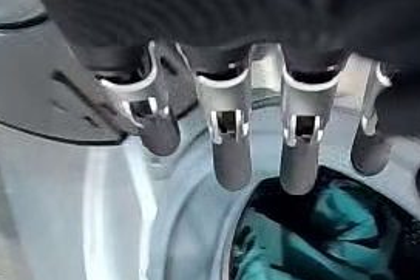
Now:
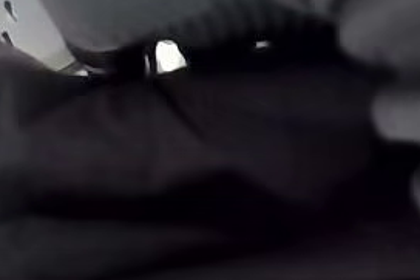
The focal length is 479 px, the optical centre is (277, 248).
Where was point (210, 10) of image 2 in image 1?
on the gripper
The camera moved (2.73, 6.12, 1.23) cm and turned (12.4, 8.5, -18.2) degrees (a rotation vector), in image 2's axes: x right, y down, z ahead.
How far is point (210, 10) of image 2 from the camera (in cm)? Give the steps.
Same point in image 1: it moves with the camera, so can't triangulate
Depth ≈ 7.0 cm
